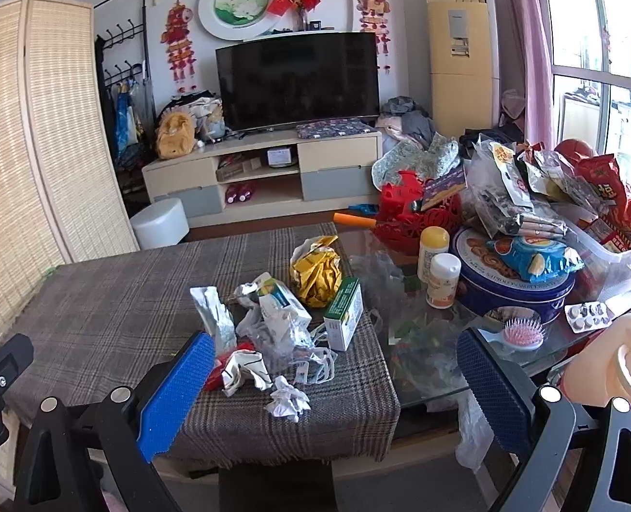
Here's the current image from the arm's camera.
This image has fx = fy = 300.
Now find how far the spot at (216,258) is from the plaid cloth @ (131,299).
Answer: Somewhere around 22.9 centimeters.
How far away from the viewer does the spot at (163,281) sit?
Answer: 62.3 centimeters or so.
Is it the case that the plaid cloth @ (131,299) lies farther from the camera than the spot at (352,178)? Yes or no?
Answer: No
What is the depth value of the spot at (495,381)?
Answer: Looks like 7.4 centimeters.
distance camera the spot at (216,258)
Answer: The camera is 68.6 centimeters from the spot at (216,258).
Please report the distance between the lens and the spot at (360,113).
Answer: Estimated at 186.7 centimeters.
